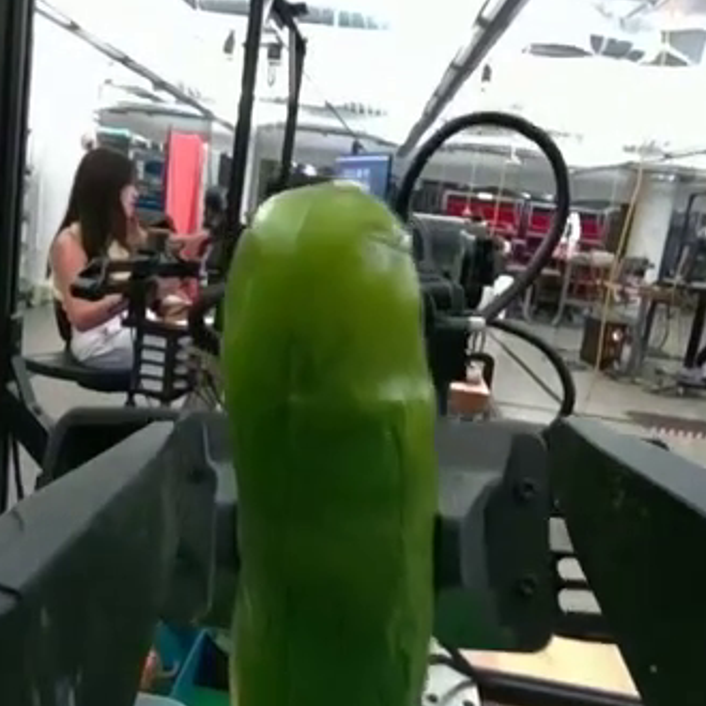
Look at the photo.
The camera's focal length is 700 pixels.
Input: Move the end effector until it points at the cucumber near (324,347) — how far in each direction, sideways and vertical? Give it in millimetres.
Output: left 6, then up 14
